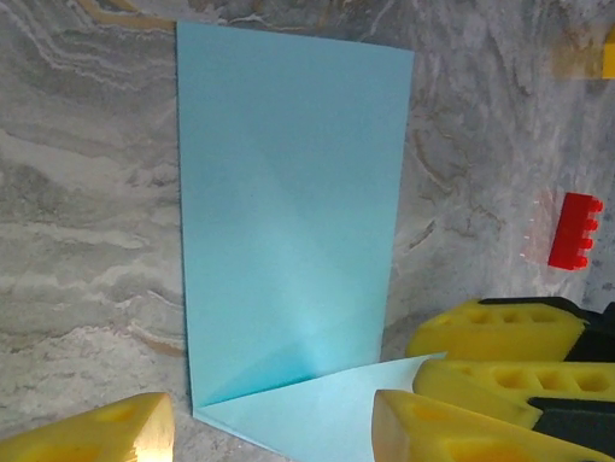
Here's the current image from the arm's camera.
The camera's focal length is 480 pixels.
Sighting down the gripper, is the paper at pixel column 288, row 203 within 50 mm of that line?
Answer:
Yes.
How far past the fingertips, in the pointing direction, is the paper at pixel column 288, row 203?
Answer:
Approx. 2.6 in.
